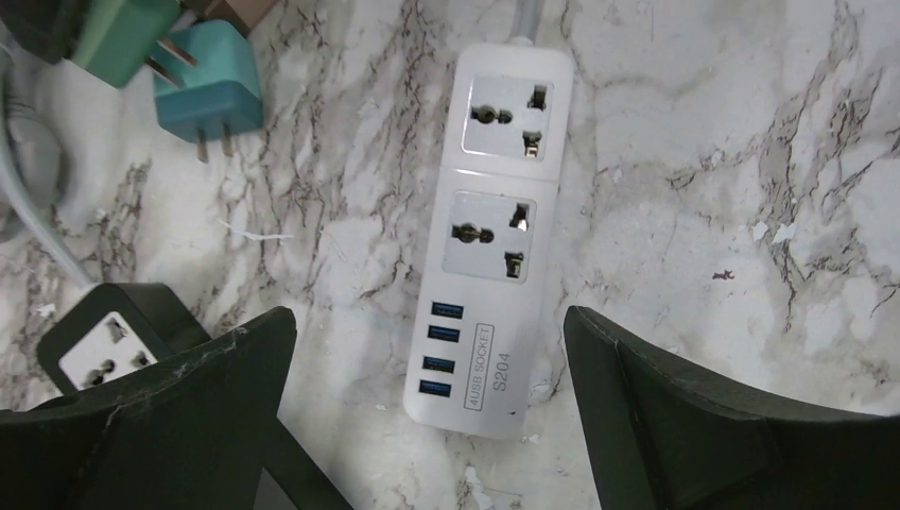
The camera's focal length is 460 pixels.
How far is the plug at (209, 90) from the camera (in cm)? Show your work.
Real span ≈ 4.5 cm
Endpoints: (155, 100), (257, 82)
Apparent span = sqrt((257 - 155)^2 + (100 - 82)^2) = 104 px
Depth = focal length * real span / apparent span = 460 * 4.5 / 104 = 19.9 cm
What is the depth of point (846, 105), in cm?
20.6
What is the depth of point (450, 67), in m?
0.22
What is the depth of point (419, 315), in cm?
18.8
